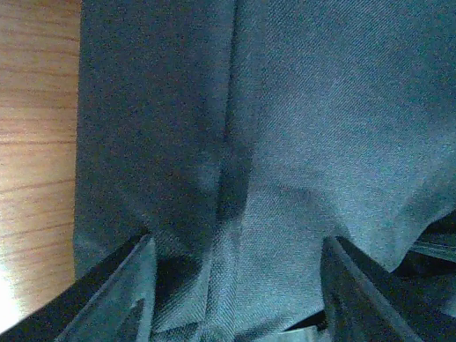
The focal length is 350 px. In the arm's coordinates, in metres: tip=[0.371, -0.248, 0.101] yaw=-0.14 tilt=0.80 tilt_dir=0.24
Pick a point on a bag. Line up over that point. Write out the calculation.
Bag: pixel (297, 86)
Going straight down, the gripper lands at: (236, 254)
Offset right in the picture ≈ 0.022 m
Offset up in the picture ≈ 0.045 m
Picture right, in the arm's axes = (cos(yaw), sin(yaw)) = (cos(-0.14), sin(-0.14)) = (0.990, -0.140)
Picture up, in the arm's axes = (-sin(yaw), cos(yaw)) = (0.140, 0.990)
Move = offset right × picture right + offset up × picture up = 0.022 × (0.990, -0.140) + 0.045 × (0.140, 0.990) = (0.028, 0.041) m
Target = tip + move = (0.371, -0.248) + (0.028, 0.041) = (0.399, -0.207) m
Distance to move = √(0.028² + 0.041²) = 0.050 m
Lined up already (within 0.02 m)? 0.050 ≥ 0.02, so no
